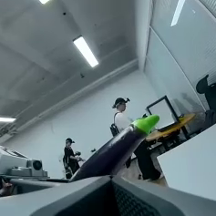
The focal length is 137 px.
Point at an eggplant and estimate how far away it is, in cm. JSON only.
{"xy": [112, 144], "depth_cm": 15.3}
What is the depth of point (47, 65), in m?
3.774
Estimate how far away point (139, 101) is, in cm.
450.0
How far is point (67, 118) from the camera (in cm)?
483.3
